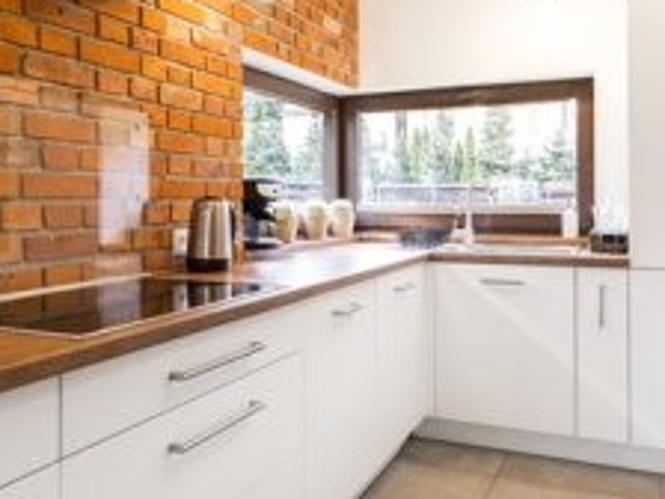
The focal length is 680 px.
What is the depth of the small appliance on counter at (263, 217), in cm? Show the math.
Opposite edges: (259, 178), (261, 249)
True span ~ 28.6 cm
Apparent span = sqrt((261 - 259)**2 + (249 - 178)**2) = 71 px
Depth = focal length * true span / apparent span = 680 * 28.6 / 71 = 273.9 cm
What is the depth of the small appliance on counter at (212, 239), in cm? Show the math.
Opposite edges: (214, 197), (208, 272)
True span ~ 23.4 cm
Apparent span = sqrt((214 - 208)**2 + (272 - 197)**2) = 75 px
Depth = focal length * true span / apparent span = 680 * 23.4 / 75 = 212.2 cm
